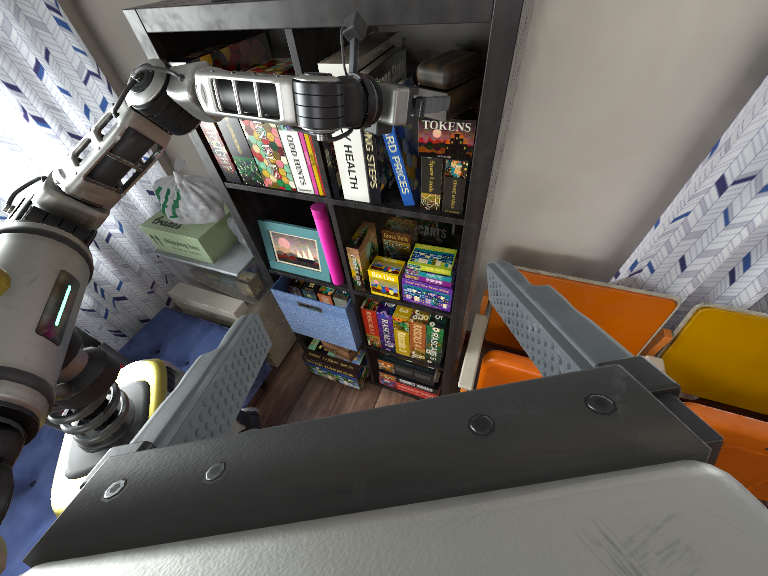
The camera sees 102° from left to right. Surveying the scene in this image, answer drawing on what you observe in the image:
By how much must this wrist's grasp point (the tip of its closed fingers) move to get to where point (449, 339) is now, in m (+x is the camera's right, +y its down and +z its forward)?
(0.225, 0.164, 0.895)

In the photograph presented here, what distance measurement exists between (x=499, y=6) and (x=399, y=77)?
11.96 inches

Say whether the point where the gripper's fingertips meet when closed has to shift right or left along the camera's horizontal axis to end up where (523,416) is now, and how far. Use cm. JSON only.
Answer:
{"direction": "right", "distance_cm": 3.0}

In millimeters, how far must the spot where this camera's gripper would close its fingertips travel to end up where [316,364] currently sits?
1438

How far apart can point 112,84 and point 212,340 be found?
1117mm

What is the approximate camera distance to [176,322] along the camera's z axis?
4.610ft

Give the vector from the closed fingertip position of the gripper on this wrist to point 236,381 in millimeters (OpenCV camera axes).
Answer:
(-53, 28, -30)

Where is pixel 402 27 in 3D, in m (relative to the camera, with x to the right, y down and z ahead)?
(0.049, -0.684, 0.817)

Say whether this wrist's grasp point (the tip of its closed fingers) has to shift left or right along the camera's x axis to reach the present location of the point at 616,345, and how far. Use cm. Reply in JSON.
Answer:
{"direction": "right", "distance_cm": 6.6}

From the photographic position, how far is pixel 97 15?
1.117m

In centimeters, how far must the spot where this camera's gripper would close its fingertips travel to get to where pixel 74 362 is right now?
55.0

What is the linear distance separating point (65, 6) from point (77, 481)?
155.5 centimetres

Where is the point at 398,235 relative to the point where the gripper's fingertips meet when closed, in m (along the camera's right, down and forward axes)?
(0.052, -0.179, 0.856)

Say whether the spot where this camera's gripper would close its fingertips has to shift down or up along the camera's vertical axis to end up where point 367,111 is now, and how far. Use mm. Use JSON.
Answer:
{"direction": "up", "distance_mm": 256}

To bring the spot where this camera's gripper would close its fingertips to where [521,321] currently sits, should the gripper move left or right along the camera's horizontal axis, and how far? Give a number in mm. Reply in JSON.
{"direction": "right", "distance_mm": 55}

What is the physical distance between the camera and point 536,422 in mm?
54

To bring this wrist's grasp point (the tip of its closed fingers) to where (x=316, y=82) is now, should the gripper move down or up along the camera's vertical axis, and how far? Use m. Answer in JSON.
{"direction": "up", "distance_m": 0.257}

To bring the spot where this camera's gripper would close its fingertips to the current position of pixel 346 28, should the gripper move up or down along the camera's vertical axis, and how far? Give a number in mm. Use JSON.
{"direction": "up", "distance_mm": 344}

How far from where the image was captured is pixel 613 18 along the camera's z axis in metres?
0.671

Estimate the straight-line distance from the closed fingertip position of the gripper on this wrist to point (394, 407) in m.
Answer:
0.091
